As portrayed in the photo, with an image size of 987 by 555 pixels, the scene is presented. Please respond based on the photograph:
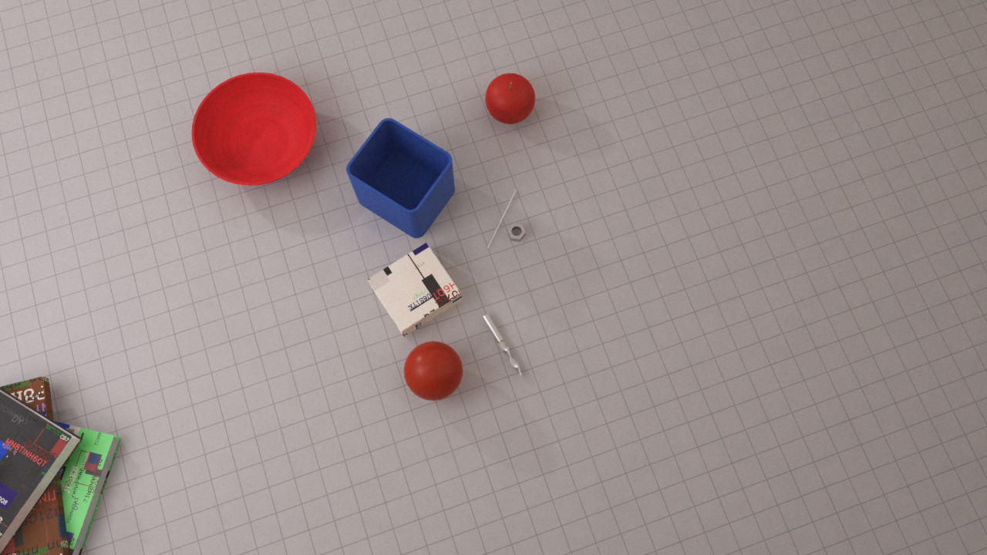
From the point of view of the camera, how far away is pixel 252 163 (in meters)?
1.056

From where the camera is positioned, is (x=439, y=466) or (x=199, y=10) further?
(x=199, y=10)

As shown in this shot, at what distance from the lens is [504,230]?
1037 millimetres

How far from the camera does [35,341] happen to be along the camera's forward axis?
3.262 feet

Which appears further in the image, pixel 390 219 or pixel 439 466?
pixel 390 219

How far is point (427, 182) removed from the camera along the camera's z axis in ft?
3.448

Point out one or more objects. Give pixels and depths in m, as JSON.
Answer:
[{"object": "bin", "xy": [402, 177], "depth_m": 1.052}, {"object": "ball", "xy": [433, 371], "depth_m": 0.921}]

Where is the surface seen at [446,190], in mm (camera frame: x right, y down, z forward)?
(-56, -104, 1013)

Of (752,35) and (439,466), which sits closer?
(439,466)

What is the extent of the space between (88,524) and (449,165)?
566mm

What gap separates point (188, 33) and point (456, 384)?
594mm

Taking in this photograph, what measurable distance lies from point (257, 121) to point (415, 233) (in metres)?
0.257

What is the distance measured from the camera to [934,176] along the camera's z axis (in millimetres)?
1061

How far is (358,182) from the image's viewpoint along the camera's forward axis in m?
0.960

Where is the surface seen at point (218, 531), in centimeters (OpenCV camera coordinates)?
(-30.4, 28.1, 93.6)

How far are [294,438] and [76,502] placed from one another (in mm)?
240

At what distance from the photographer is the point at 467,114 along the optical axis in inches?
42.55

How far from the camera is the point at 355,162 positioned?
3.196ft
